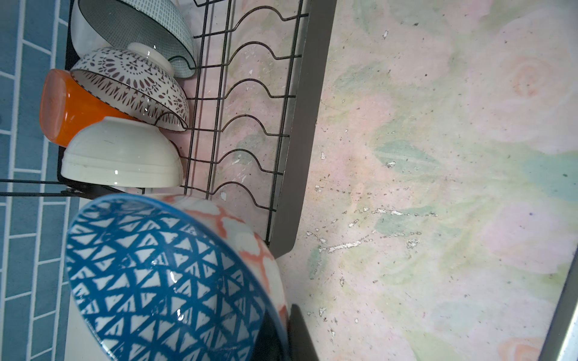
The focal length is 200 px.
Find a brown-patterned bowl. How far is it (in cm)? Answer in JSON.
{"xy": [131, 87], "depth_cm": 19.3}
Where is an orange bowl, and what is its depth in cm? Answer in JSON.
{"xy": [62, 106], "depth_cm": 23.2}
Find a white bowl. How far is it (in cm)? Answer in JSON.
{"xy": [122, 153], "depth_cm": 19.6}
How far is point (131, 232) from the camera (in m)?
0.114
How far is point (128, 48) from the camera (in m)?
0.224
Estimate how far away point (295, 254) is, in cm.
22.0
